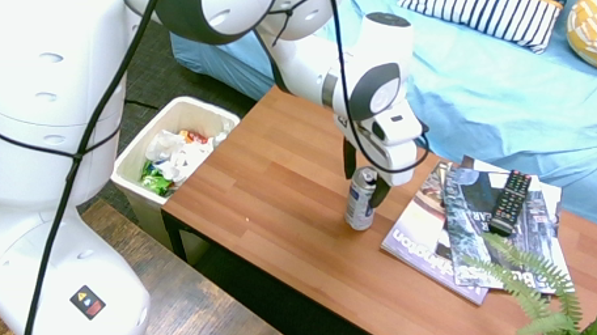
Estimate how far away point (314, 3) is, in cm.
51.8
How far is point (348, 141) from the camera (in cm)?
95.5
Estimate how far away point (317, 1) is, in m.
0.519
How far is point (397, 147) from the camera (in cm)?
79.9
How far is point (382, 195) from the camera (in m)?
0.905
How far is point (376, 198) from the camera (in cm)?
90.3
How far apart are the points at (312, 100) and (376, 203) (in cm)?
26.5
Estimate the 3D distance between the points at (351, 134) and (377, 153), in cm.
8.4
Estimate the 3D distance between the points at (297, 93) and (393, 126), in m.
0.156
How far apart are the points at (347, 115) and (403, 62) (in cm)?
12.4
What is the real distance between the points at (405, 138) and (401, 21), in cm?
17.5
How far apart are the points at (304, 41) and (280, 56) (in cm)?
5.0
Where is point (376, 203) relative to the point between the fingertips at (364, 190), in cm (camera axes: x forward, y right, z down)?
-4.7, 1.1, 1.7
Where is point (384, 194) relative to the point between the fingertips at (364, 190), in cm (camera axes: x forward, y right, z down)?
-5.9, 2.2, -0.1
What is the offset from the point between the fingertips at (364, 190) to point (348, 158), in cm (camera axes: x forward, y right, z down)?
0.8, -2.8, -5.7
